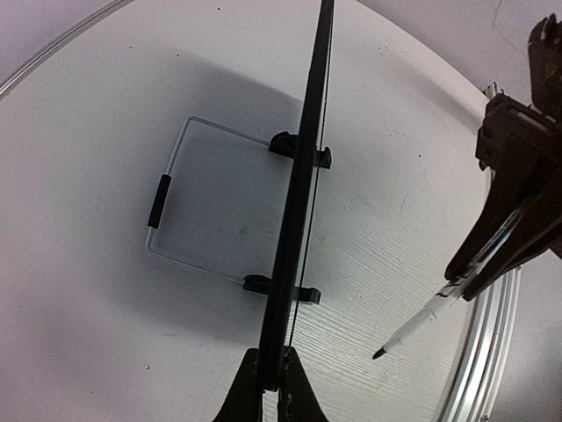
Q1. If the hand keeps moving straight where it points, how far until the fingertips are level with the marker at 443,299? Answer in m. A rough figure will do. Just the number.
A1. 0.03

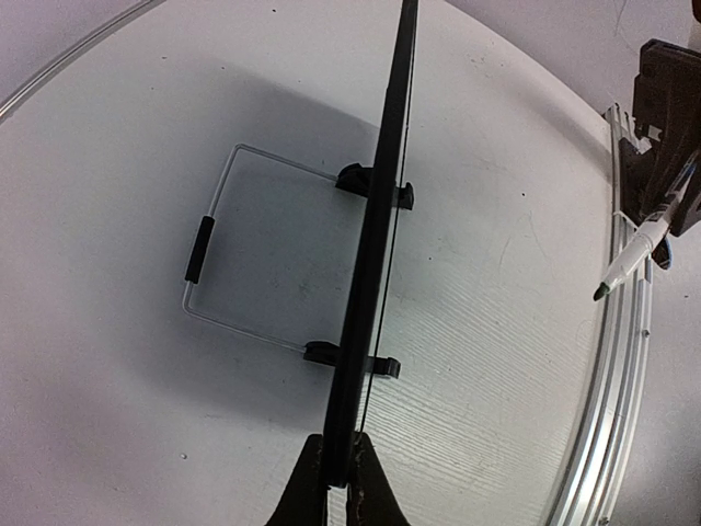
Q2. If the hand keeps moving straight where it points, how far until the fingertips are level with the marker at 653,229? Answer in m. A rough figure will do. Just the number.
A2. 0.03

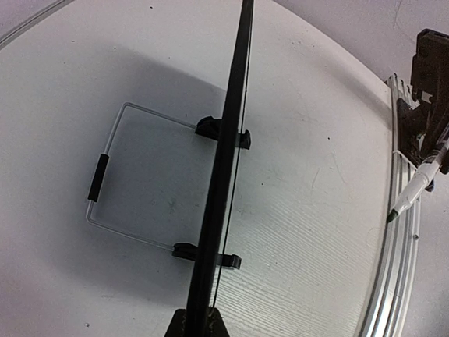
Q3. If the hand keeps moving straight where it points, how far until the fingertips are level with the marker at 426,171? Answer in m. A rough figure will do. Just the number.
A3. 0.03

